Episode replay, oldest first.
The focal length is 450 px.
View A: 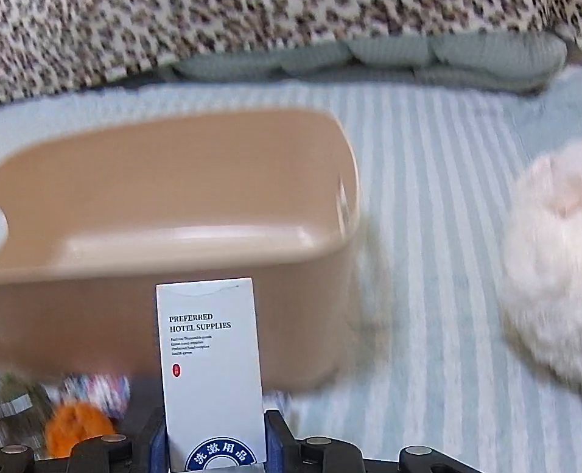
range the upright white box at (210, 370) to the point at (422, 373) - 196 mm
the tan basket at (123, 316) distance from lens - 223 mm
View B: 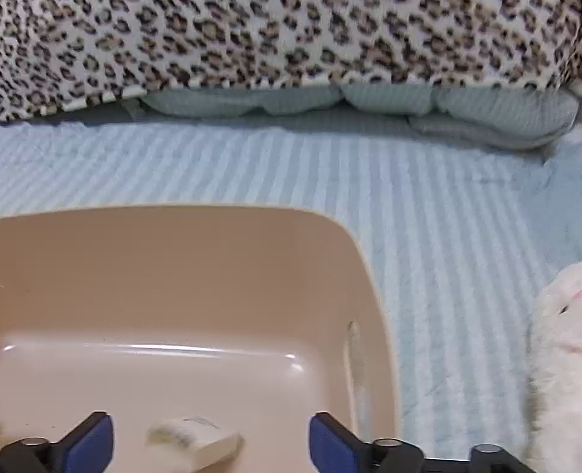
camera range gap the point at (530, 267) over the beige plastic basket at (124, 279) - 126 mm
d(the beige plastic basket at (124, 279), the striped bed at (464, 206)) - 374 mm
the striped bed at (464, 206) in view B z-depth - 492 mm
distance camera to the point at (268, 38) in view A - 665 mm
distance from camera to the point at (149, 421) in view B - 265 mm
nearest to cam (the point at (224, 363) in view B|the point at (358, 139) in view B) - the point at (224, 363) in view B
